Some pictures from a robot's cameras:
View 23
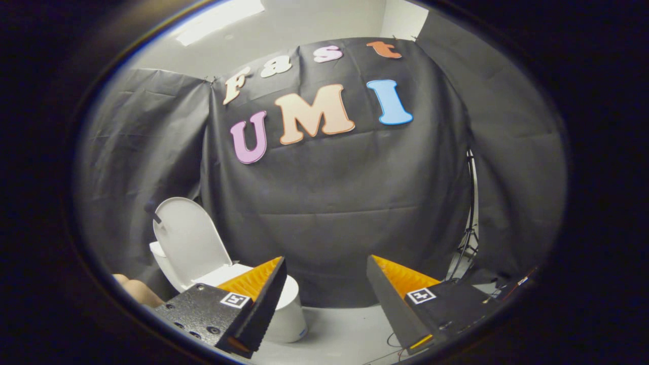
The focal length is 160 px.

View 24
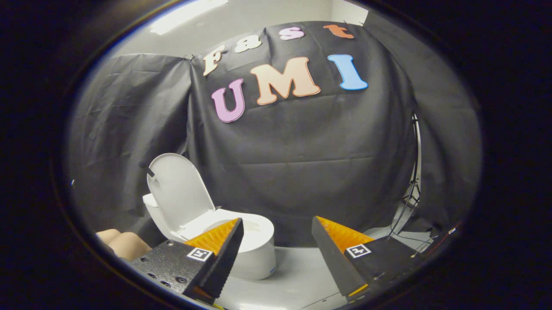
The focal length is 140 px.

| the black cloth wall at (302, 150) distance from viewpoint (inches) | 27.5 |
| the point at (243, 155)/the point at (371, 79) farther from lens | point at (243, 155) |
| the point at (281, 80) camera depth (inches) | 26.1 |
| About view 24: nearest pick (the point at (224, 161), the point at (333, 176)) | point at (333, 176) |
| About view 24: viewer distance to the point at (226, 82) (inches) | 30.5 |
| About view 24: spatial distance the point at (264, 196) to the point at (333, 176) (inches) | 16.9 |
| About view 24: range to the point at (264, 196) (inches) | 32.2 |
